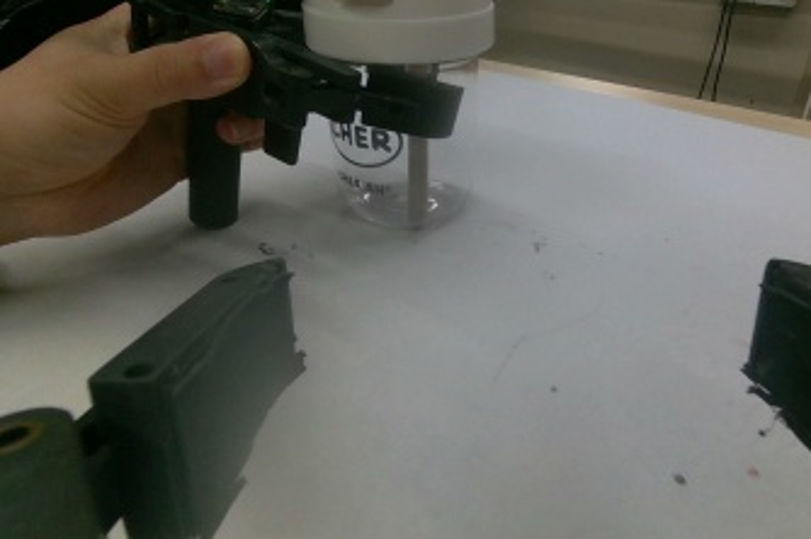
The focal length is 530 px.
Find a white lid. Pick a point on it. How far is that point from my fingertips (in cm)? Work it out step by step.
Where the fingertips would meet: pixel (516, 277), depth ≈ 11.2 cm
White lid: pixel (394, 10), depth ≈ 20.5 cm
Ahead = object depth − fingertip depth = 20.5 − 11.2 = 9.3 cm
Right of the fingertips ≈ -4.0 cm
Down from the fingertips ≈ -9.8 cm
Straight-line distance = √(ahead² + right² + down²) = √(9.3² + (-4.0)² + (-9.8)²) = 14.1 cm
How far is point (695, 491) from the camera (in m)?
0.148
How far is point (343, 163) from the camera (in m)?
0.245
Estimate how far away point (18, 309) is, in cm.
21.6
